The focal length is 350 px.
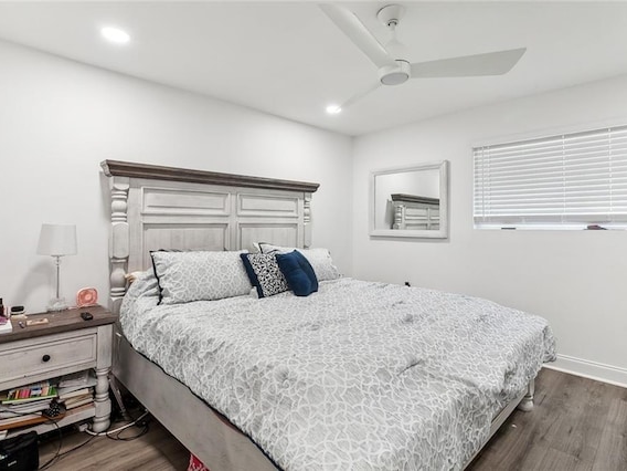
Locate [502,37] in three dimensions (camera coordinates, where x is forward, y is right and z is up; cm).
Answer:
(222, 118, 124)

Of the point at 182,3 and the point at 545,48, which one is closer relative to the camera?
the point at 182,3

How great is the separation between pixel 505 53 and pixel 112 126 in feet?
8.66

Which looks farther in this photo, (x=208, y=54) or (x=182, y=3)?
(x=208, y=54)

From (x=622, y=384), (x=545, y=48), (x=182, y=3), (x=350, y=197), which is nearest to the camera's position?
(x=182, y=3)

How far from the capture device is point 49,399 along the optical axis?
6.55 ft

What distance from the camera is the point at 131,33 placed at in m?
2.16

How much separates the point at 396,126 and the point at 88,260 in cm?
345

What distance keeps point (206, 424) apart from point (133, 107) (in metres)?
2.40

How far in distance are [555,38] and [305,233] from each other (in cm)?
257

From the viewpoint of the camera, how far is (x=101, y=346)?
2.13m

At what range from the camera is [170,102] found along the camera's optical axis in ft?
9.75

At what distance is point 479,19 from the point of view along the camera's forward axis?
2.04m

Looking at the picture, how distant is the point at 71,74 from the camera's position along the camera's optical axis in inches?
96.7

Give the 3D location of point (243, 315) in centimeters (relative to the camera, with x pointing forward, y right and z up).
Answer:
(203, -41, -46)

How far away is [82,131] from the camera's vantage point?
2.50 metres

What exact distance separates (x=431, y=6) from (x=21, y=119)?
2.61 metres

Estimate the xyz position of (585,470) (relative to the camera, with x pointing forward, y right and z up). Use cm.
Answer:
(186, 141, -122)

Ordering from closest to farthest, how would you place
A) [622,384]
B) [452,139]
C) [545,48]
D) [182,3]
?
[182,3]
[545,48]
[622,384]
[452,139]

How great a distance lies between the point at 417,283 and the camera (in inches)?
159

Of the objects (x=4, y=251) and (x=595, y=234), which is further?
(x=595, y=234)

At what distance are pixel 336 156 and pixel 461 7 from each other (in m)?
2.62

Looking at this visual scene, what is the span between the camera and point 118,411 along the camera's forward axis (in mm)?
2363
